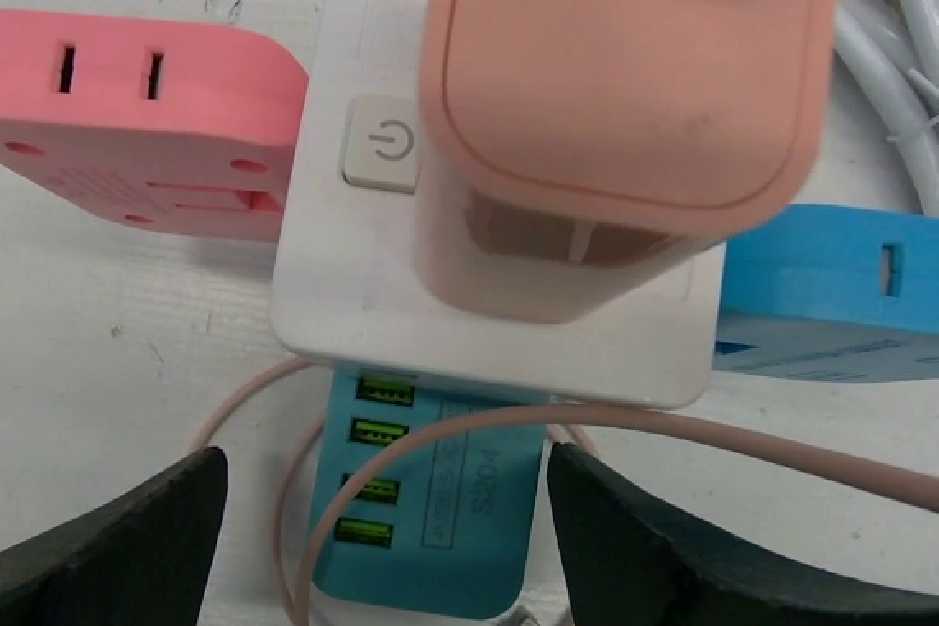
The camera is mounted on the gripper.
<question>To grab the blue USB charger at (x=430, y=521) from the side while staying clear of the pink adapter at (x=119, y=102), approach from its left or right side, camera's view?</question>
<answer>right</answer>
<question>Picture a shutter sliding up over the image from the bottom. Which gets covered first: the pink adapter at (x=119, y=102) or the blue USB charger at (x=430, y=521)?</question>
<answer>the blue USB charger</answer>
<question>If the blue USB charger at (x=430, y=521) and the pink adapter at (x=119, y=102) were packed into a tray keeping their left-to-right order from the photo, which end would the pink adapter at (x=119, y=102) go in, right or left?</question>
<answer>left</answer>
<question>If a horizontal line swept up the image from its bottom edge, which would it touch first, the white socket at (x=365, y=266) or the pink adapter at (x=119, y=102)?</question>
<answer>the white socket</answer>
